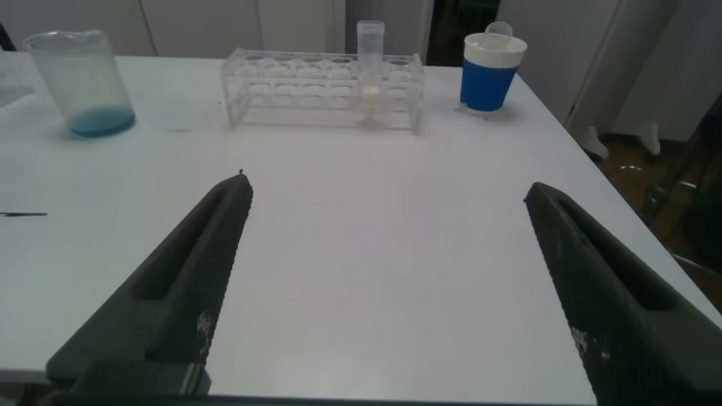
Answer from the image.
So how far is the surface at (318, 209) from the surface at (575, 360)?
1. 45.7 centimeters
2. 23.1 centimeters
2.
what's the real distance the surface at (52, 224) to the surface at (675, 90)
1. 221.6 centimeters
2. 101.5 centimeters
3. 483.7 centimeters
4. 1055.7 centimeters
1.
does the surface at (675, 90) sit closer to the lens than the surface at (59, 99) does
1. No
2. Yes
1.
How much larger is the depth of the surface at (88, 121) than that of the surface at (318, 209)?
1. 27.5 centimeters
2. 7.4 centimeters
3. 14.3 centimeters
2.
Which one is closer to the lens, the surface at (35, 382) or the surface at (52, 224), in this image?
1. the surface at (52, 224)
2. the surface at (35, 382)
2.
